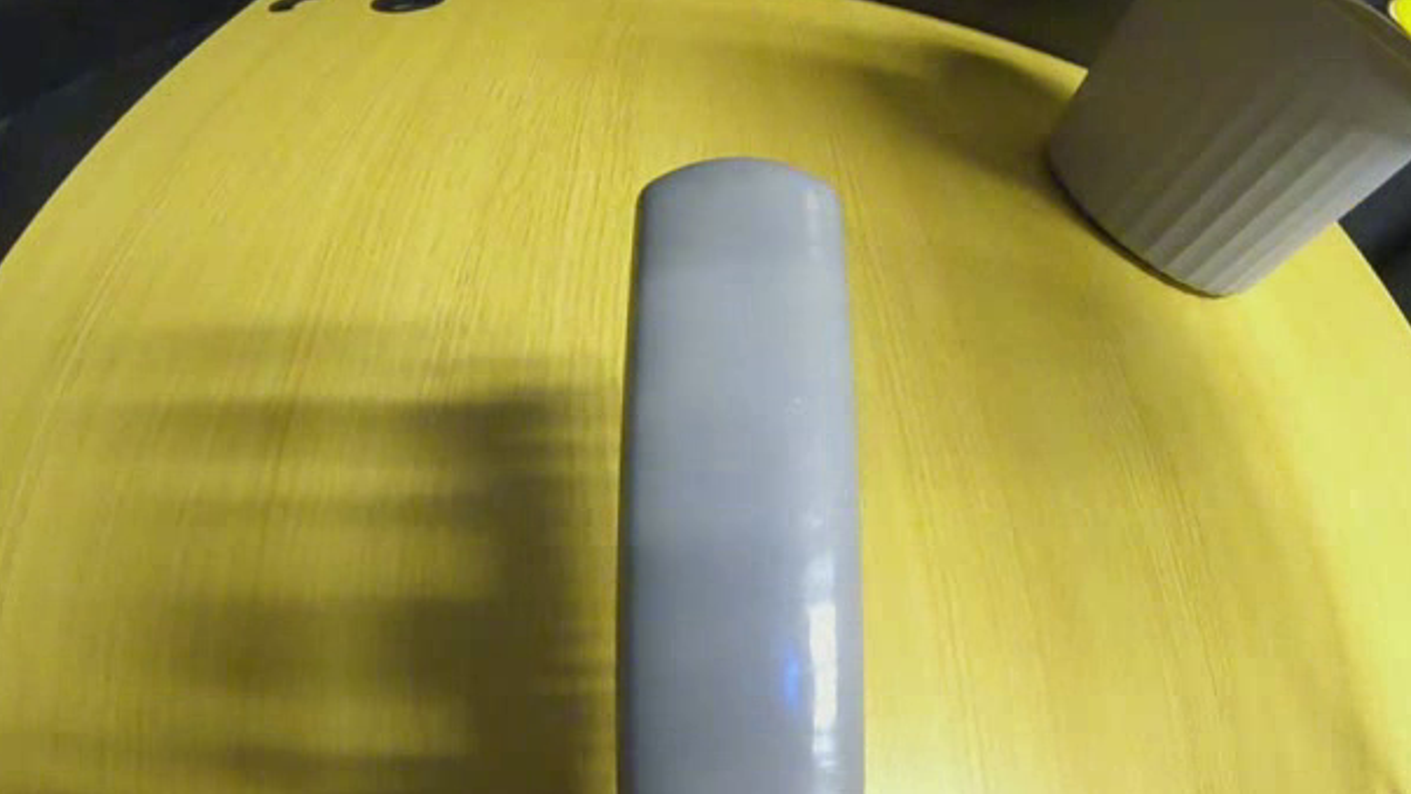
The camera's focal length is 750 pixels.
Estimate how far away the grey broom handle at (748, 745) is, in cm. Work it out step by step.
Real size ≈ 3.3 cm
Endpoints: (621, 745), (862, 745)
Size in pixels = 862 - 621 = 241 px
Depth = focal length * real size / size in pixels = 750 * 3.3 / 241 = 10.3 cm
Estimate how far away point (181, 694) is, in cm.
12.4
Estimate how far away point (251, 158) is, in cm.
18.8
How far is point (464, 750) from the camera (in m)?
0.14
